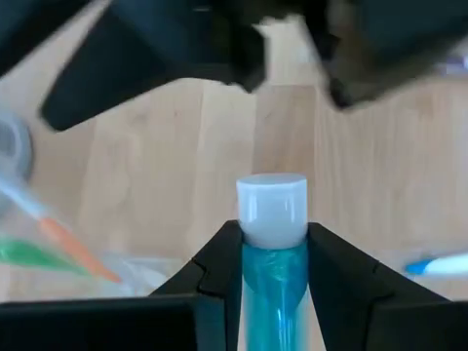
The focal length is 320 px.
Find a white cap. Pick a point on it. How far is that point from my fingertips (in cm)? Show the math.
Where the fingertips would meet: at (275, 233), depth ~ 11.0 cm
White cap: at (270, 193), depth ~ 9.3 cm
Forward = object depth - fingertip depth = 9.3 - 11.0 = -1.7 cm
Right of the fingertips ~ -0.3 cm
Down from the fingertips ~ -1.5 cm
Straight-line distance = sqrt(forward**2 + right**2 + down**2) = sqrt((-1.7)**2 + (-0.3)**2 + (-1.5)**2) = 2.3 cm
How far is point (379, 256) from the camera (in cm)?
22.4
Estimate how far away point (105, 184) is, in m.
0.258
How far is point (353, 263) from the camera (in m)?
0.074
